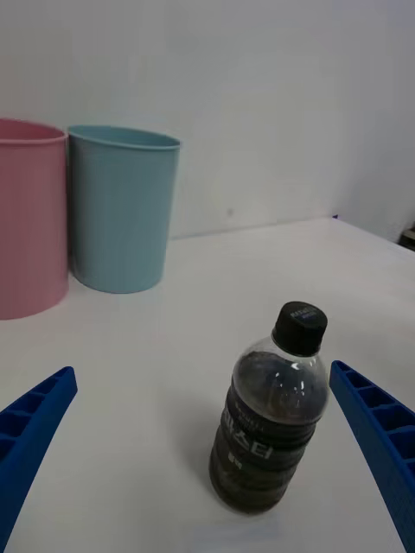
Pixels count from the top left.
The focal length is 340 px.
Is the black cap at <300, 326> nearer the camera than pixel <360, 295>, or is it the reverse? Reply in plain English. Answer: In this photo, of the black cap at <300, 326> and pixel <360, 295>, the one closer to the camera is the black cap at <300, 326>.
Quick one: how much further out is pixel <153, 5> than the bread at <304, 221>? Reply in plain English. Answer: I can't see the bread here.
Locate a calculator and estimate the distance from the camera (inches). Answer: I don't see a calculator.
